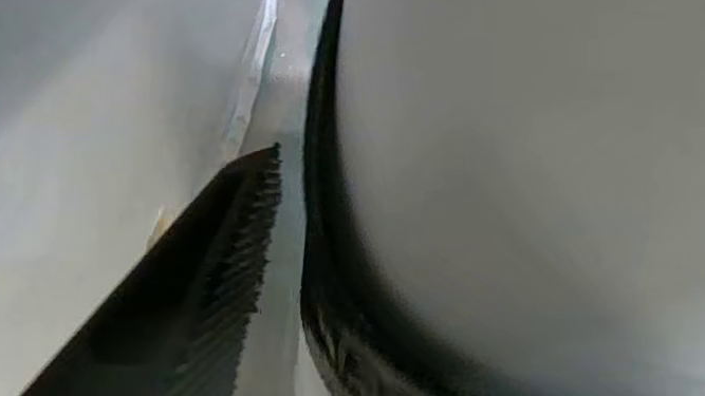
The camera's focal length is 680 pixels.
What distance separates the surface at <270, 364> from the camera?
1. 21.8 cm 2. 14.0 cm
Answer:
1. 21.8 cm
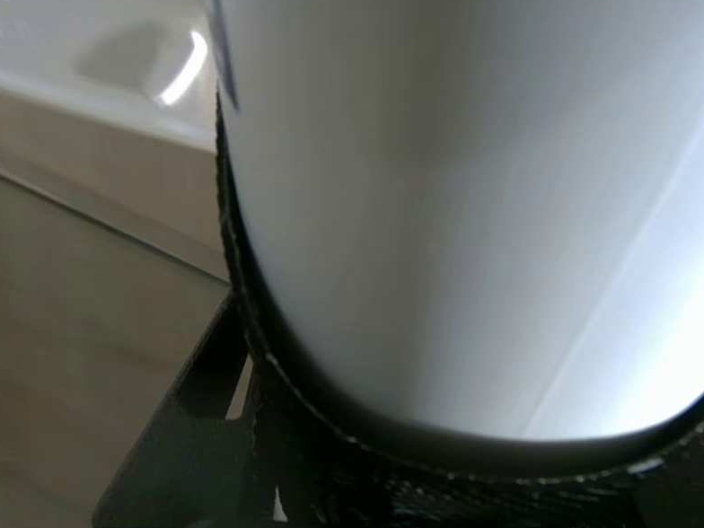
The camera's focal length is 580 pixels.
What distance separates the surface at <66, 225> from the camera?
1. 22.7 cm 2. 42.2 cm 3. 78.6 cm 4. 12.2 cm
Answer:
3. 78.6 cm
